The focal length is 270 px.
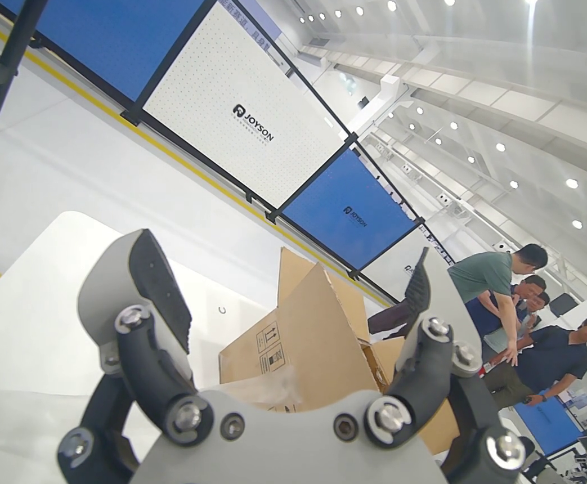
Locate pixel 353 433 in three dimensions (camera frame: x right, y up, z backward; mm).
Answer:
(14, -44, -61)

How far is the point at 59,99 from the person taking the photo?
151.2cm

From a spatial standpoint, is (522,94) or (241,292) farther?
(522,94)

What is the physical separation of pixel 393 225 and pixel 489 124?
12.786 ft

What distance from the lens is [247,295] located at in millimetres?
1714

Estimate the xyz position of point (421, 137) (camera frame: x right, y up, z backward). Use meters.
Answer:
(3.090, 2.541, -6.454)

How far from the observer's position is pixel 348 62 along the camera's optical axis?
239.13 inches

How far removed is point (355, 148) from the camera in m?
2.524

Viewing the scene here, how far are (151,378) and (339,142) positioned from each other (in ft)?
8.458

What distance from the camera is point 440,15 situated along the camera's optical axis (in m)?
4.620

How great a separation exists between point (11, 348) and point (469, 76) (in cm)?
719.0

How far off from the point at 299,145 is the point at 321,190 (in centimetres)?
53.6

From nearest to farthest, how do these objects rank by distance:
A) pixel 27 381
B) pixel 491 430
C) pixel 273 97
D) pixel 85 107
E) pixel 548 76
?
pixel 491 430
pixel 27 381
pixel 85 107
pixel 273 97
pixel 548 76

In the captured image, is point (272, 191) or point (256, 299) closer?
point (256, 299)

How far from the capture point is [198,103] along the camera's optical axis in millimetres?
1997

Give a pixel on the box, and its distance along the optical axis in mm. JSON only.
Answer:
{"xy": [311, 335], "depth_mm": 353}

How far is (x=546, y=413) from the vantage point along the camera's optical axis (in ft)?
14.148

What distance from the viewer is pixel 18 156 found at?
1.081m
